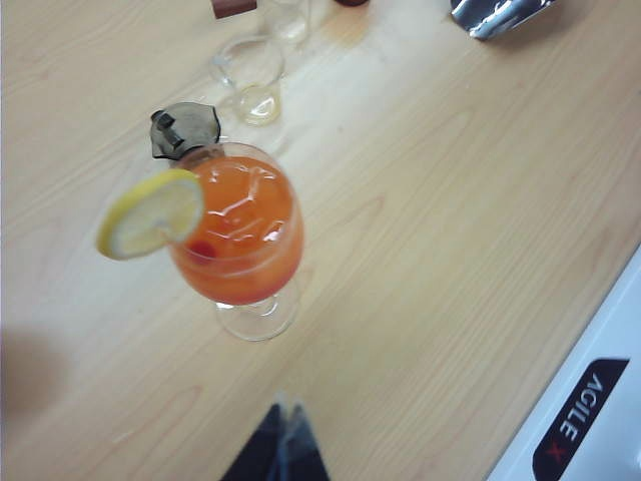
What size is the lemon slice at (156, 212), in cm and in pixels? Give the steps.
Actual size ≈ 5.0 cm
Edges: (98, 234), (202, 195)
Size in the image = sqrt((202 - 98)^2 + (234 - 195)^2) = 111 px
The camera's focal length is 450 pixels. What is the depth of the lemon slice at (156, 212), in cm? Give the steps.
Depth = focal length * actual size / size in the image = 450 * 5.0 / 111 = 20.3 cm
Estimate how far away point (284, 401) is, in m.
0.379
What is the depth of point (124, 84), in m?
0.479
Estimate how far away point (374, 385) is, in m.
0.389
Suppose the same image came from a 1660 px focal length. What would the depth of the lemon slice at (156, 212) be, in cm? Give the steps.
Depth = focal length * actual size / size in the image = 1660 * 5.0 / 111 = 74.8 cm
